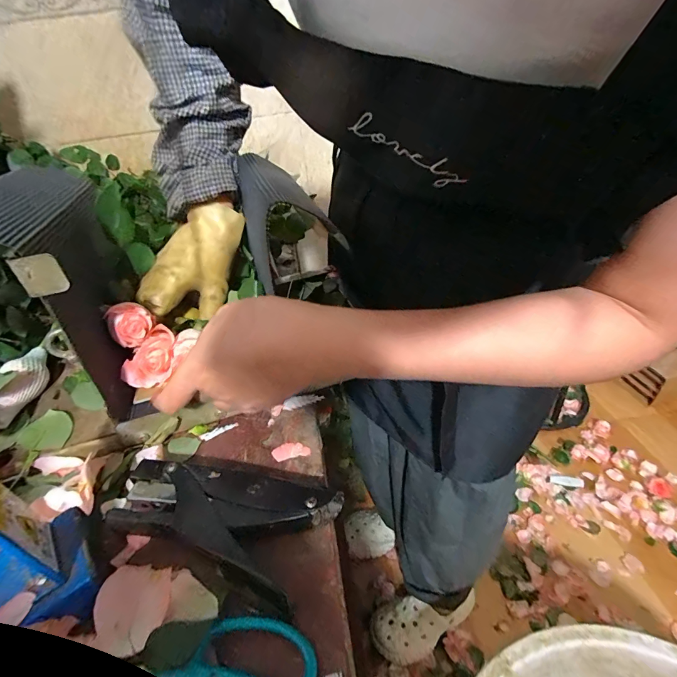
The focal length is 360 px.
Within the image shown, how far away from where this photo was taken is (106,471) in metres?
0.297

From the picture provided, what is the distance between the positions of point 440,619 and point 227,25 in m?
1.089

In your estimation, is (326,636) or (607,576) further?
(607,576)

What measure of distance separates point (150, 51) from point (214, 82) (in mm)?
62

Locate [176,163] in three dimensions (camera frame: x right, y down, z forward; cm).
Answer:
(-16.6, -17.9, 37.3)

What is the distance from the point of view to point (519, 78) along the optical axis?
6.46 inches

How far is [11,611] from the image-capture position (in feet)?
0.628

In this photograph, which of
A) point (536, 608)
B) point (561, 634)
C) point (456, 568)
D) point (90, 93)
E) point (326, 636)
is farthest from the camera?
point (90, 93)

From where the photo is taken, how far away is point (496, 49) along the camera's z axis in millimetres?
163

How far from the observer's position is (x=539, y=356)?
0.237 meters

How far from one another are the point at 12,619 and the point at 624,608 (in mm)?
1197

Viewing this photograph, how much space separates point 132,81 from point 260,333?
111.2 centimetres

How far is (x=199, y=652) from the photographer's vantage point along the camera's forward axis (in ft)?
0.621

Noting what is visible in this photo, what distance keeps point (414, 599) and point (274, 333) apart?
0.901 meters

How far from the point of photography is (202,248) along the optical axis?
1.239ft

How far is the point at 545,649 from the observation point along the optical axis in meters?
0.531

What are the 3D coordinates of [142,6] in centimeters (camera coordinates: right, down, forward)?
(-17.8, -30.2, 33.1)

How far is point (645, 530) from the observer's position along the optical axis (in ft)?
3.286

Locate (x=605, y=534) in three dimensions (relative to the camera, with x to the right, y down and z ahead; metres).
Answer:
(0.741, 0.543, 1.009)

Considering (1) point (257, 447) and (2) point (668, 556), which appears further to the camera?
(2) point (668, 556)

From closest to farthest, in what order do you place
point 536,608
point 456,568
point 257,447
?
point 257,447 → point 456,568 → point 536,608

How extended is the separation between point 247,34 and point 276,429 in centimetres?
27.5

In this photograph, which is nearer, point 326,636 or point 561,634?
point 326,636
